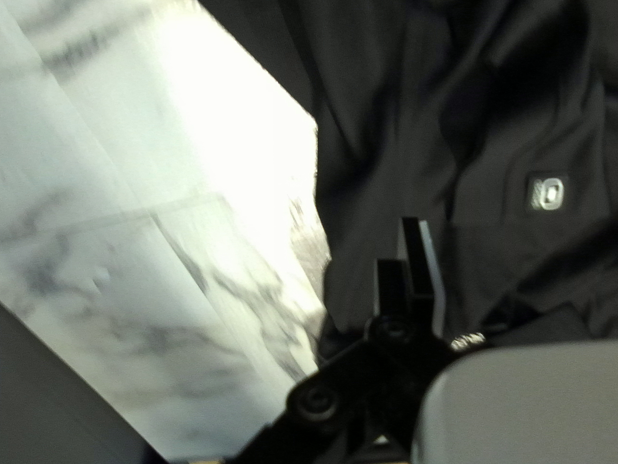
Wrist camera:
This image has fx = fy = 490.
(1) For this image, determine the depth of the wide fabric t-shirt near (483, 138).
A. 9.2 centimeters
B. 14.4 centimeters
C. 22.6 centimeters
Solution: C. 22.6 centimeters
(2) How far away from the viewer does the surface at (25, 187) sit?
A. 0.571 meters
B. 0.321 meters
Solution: B. 0.321 meters
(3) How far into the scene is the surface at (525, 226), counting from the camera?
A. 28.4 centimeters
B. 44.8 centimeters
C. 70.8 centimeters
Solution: A. 28.4 centimeters
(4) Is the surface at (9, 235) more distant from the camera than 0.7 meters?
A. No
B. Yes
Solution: A. No
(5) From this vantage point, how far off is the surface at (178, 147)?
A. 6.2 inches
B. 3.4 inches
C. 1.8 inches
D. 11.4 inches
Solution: D. 11.4 inches
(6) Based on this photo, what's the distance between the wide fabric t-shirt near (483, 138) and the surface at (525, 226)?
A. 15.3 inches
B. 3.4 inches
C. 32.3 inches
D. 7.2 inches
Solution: B. 3.4 inches
